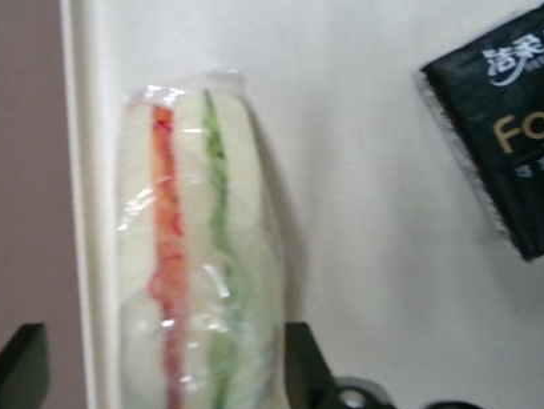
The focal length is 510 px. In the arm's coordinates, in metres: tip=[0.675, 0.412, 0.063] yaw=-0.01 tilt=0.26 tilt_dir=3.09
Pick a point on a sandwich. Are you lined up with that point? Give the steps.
Sandwich: pixel (196, 295)
Spot straight below the gripper: (169, 336)
Gap right in the image ≈ 0.008 m
Gap up in the image ≈ 0.011 m
Image right, in the arm's axes = (cos(yaw), sin(yaw)) = (cos(-0.01), sin(-0.01)) = (1.000, -0.010)
Image up, in the arm's axes = (-sin(yaw), cos(yaw)) = (0.010, 1.000)
Move = gap right × image right + gap up × image up = 0.008 × (1.000, -0.010) + 0.011 × (0.010, 1.000) = (0.008, 0.011) m
New position = tip + move = (0.675, 0.412) + (0.008, 0.011) = (0.683, 0.423) m
Distance to move = √(0.008² + 0.011²) = 0.014 m
Lined up (within 0.02 m)? 0.014 < 0.02, so yes
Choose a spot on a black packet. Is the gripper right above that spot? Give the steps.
Black packet: pixel (531, 135)
Spot straight below the gripper: (169, 336)
Gap right in the image ≈ 0.107 m
Gap up in the image ≈ 0.058 m
Image right, in the arm's axes = (cos(yaw), sin(yaw)) = (cos(-0.01), sin(-0.01)) = (1.000, -0.010)
Image up, in the arm's axes = (-sin(yaw), cos(yaw)) = (0.010, 1.000)
Move = gap right × image right + gap up × image up = 0.107 × (1.000, -0.010) + 0.058 × (0.010, 1.000) = (0.108, 0.057) m
New position = tip + move = (0.675, 0.412) + (0.108, 0.057) = (0.783, 0.469) m
Distance to move = √(0.108² + 0.057²) = 0.122 m
Lined up (within 0.02 m)? 0.122 ≥ 0.02, so no
